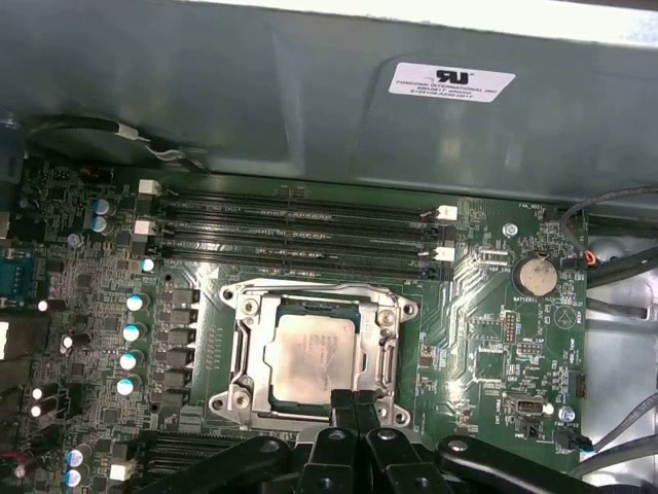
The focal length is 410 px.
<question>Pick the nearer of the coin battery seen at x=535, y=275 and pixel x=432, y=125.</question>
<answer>pixel x=432, y=125</answer>
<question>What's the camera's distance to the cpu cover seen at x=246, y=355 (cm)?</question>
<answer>about 20 centimeters</answer>
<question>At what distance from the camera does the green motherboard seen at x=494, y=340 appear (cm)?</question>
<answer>about 21 centimeters</answer>
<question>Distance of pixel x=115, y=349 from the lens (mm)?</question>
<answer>about 207 millimeters</answer>
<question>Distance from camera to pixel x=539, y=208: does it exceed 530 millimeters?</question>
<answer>no</answer>
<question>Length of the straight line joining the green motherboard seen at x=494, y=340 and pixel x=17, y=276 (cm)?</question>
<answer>about 24 centimeters</answer>
